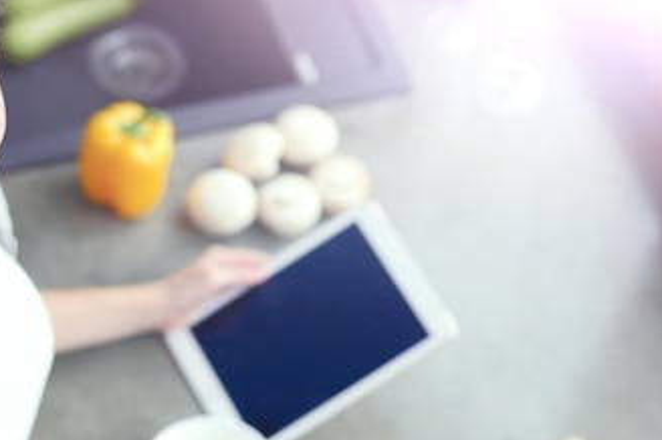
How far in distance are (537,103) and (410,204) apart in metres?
0.24

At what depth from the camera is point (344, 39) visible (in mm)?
1914

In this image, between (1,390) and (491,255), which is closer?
(1,390)

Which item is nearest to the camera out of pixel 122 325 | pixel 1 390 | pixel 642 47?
pixel 1 390

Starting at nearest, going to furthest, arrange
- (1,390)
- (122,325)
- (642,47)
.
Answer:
1. (1,390)
2. (122,325)
3. (642,47)

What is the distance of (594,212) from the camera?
1808 millimetres

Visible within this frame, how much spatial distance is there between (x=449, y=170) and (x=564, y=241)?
17cm

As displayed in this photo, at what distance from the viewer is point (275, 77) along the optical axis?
200 cm

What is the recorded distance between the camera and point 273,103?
1.82 meters

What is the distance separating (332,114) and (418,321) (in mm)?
392

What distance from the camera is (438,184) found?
1.81 metres

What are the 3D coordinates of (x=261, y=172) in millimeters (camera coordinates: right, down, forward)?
(-82, -56, 1727)

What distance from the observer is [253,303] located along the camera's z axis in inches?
63.1

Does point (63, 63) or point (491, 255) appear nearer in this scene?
point (491, 255)

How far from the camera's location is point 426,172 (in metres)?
1.82

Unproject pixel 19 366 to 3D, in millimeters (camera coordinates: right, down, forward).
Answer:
(-294, 138, 1364)

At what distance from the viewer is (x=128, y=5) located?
2167 millimetres

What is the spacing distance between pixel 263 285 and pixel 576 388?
37 cm

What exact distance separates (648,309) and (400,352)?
0.35m

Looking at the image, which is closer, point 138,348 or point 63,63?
point 138,348

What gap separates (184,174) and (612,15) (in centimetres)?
62

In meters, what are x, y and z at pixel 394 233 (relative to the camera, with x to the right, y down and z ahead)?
(0.07, 0.01, 1.67)

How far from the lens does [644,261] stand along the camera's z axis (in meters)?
1.77
